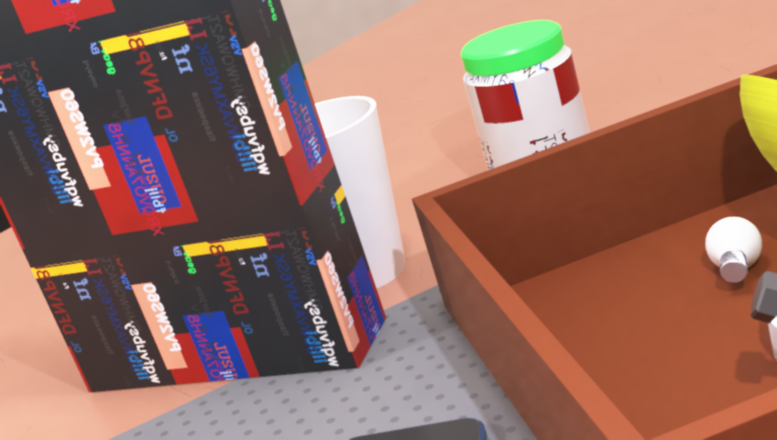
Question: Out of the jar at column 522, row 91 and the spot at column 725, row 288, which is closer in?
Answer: The spot at column 725, row 288

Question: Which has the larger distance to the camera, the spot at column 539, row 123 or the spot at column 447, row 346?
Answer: The spot at column 539, row 123

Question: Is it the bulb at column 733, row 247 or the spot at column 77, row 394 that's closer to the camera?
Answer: The bulb at column 733, row 247

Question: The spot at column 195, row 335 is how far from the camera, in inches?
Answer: 25.7 inches

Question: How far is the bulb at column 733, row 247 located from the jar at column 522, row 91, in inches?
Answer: 7.9 inches

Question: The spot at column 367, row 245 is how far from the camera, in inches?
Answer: 27.7 inches

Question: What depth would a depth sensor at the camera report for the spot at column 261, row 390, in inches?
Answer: 25.1 inches

